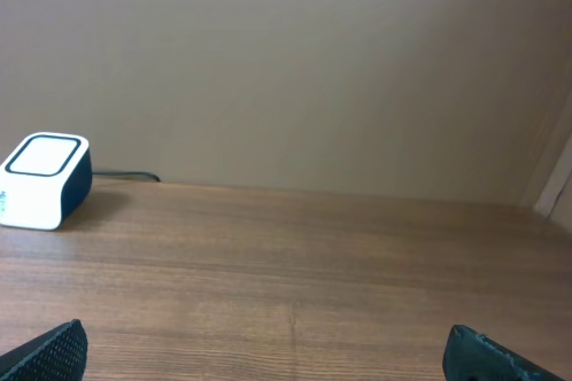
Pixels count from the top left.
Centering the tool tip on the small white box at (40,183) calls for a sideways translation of 11 inches to the left.
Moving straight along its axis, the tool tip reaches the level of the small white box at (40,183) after 13 inches.
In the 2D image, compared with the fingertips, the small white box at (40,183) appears higher.
